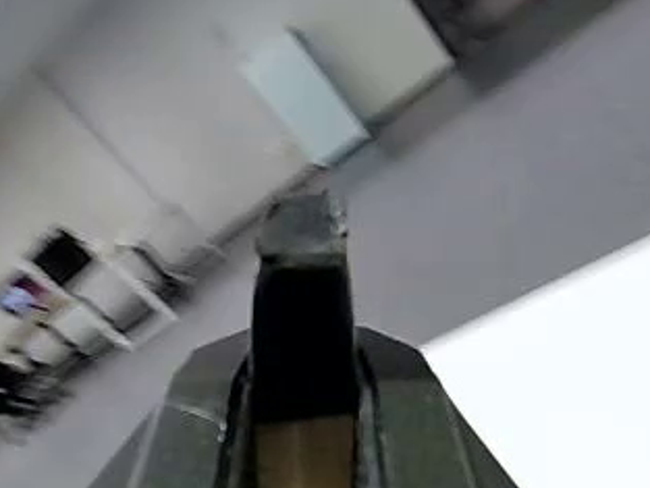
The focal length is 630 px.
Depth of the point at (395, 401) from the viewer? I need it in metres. 0.076 metres
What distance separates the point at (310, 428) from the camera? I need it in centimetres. 7.7 centimetres
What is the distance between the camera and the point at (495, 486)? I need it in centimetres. 6.5 centimetres
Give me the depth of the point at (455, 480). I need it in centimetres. 6.4 centimetres
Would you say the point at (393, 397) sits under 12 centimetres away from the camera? Yes
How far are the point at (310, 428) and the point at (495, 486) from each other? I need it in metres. 0.023 metres
